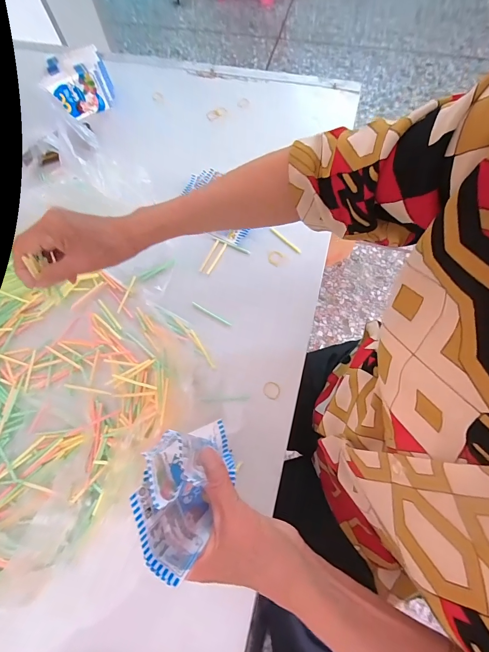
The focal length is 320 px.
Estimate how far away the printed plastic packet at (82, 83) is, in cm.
55.8
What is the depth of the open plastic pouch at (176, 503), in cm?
23.5
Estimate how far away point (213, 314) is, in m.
0.44
